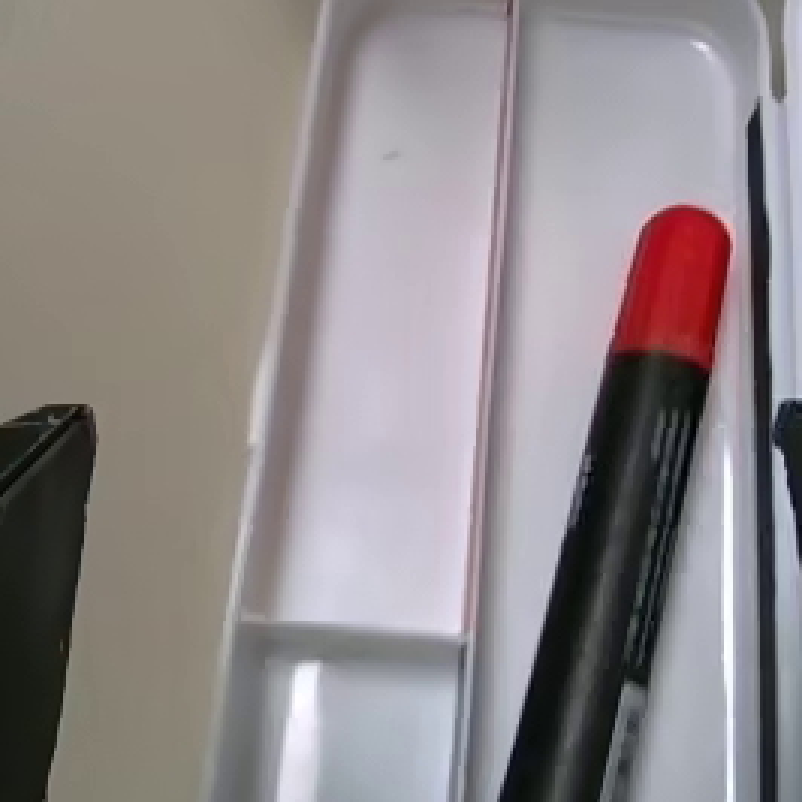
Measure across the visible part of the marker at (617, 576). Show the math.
True span ≈ 1.7 cm
Edges: (559, 562), (664, 588)
Apparent span = sqrt((664 - 559)^2 + (588 - 562)^2) = 108 px
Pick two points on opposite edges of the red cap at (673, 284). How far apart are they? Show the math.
True span ≈ 1.6 cm
Edges: (630, 277), (722, 293)
Apparent span = sqrt((722 - 630)^2 + (293 - 277)^2) = 93 px
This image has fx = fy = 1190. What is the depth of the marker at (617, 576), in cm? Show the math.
Depth = focal length * true span / apparent span = 1190 * 1.7 / 108 = 18.7 cm
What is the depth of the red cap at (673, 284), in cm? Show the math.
Depth = focal length * true span / apparent span = 1190 * 1.6 / 93 = 20.5 cm
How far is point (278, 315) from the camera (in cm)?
21.0
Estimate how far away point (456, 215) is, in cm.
22.3
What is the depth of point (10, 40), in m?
0.244
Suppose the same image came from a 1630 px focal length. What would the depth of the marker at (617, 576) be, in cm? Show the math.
Depth = focal length * true span / apparent span = 1630 * 1.7 / 108 = 25.7 cm
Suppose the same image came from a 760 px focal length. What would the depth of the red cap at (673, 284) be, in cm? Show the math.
Depth = focal length * true span / apparent span = 760 * 1.6 / 93 = 13.1 cm
